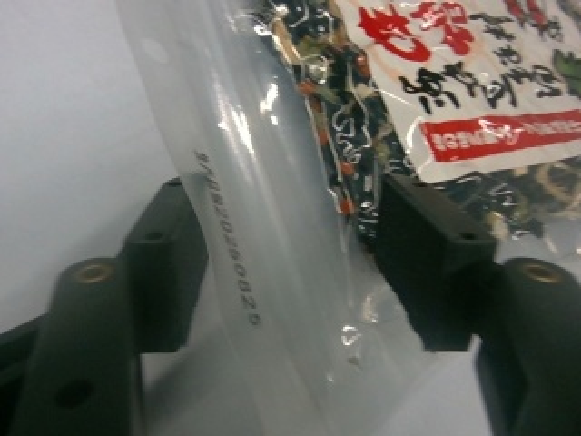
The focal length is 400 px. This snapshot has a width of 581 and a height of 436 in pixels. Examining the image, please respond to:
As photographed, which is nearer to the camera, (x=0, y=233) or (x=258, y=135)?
(x=0, y=233)

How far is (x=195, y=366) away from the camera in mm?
94

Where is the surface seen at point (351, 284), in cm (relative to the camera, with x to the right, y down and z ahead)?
(1.6, 1.8, 10.9)

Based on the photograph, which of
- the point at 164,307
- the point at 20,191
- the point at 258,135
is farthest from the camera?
the point at 258,135

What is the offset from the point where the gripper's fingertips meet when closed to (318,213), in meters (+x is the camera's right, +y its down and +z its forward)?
(0.010, 0.003, 0.012)

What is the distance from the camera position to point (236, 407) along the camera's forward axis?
92 millimetres

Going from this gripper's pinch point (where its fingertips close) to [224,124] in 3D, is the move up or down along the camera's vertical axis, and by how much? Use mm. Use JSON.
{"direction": "up", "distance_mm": 23}

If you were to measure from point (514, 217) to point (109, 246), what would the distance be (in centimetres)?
11.9

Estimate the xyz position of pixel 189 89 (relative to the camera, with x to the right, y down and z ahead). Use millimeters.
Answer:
(-32, -41, 124)

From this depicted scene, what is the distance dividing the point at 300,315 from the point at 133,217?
51mm

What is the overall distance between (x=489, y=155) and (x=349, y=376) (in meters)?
0.082

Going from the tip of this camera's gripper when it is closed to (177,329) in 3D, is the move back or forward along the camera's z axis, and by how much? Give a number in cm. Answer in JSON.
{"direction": "back", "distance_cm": 3.2}

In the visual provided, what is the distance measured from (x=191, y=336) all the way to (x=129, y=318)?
0.038 metres

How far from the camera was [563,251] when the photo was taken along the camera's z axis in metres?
0.131

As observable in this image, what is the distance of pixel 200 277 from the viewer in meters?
0.089

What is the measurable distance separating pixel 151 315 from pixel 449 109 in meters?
0.110

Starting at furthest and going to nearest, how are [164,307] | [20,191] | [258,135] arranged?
[258,135] > [20,191] > [164,307]

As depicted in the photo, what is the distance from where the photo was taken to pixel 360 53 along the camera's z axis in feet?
0.427

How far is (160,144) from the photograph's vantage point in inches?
4.47

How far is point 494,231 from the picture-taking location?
0.402ft

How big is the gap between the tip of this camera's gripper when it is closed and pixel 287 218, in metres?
0.010

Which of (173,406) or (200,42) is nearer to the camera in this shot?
(173,406)

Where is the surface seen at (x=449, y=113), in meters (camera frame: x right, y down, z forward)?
(0.051, -0.034, 0.130)

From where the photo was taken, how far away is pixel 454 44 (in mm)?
146

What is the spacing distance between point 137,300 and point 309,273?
52 mm

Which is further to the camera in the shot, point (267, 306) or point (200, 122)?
point (200, 122)

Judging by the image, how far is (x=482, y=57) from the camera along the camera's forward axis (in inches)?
5.78
